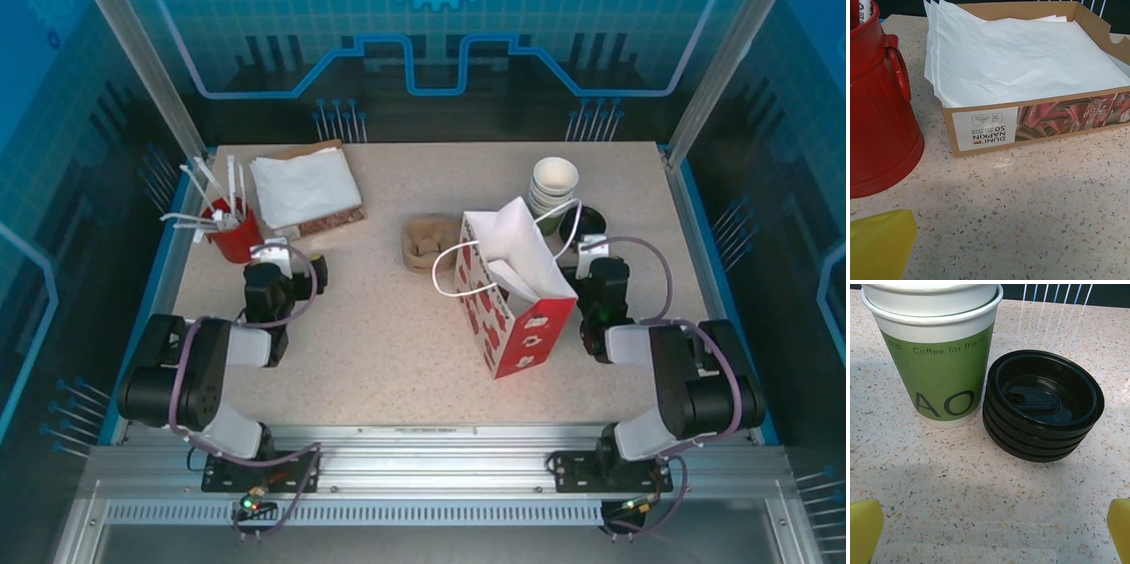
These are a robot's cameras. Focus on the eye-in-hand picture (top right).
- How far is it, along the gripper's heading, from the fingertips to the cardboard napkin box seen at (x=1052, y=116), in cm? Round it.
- 12 cm
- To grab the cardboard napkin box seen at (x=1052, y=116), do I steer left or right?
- Right
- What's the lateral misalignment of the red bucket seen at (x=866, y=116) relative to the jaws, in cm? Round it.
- 10 cm to the left
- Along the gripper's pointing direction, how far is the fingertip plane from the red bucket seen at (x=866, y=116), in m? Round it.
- 0.06 m
